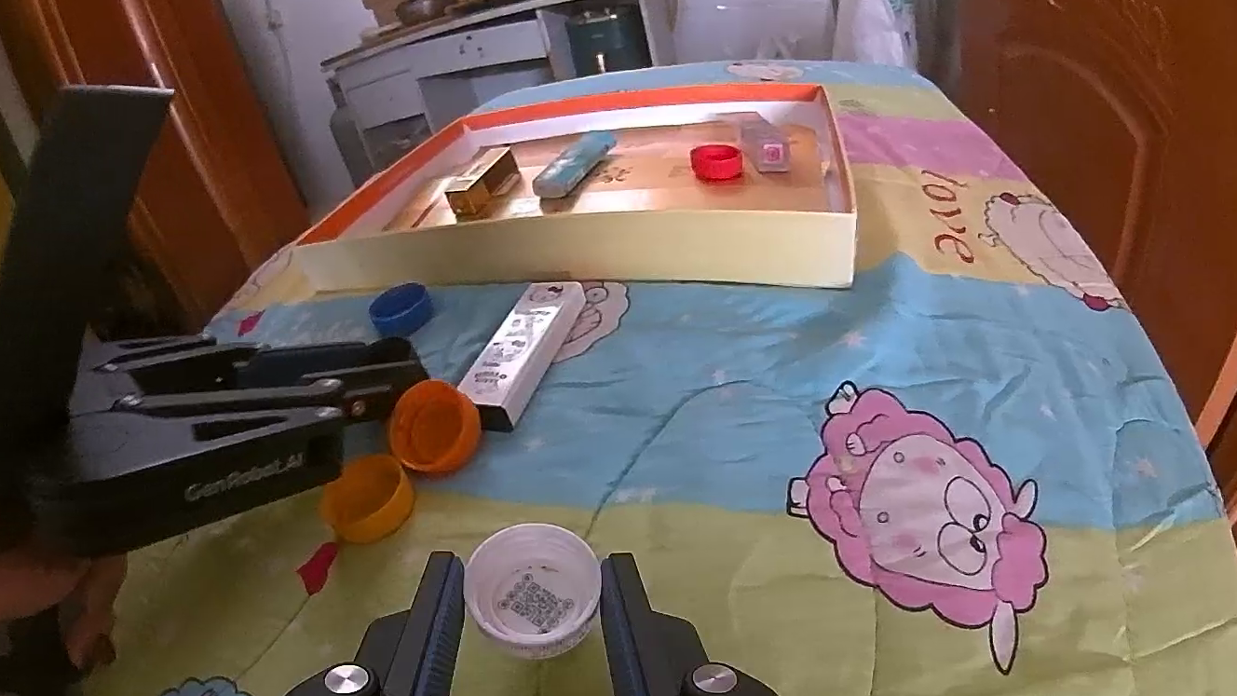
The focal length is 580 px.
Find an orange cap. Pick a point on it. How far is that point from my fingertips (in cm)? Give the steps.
Where the fingertips would meet: pixel (541, 578), depth ≈ 12.9 cm
Orange cap: pixel (435, 423), depth ≈ 19.0 cm
Ahead = object depth - fingertip depth = 19.0 - 12.9 = 6.1 cm
Right of the fingertips ≈ -3.5 cm
Down from the fingertips ≈ -3.5 cm
Straight-line distance = √(ahead² + right² + down²) = √(6.1² + (-3.5)² + (-3.5)²) = 7.9 cm
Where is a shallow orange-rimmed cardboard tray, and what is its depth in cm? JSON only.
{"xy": [642, 217], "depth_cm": 22.0}
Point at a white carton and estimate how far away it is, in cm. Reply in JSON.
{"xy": [523, 348], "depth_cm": 21.2}
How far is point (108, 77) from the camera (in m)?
0.254
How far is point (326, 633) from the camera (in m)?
0.155
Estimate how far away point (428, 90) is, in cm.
178.5
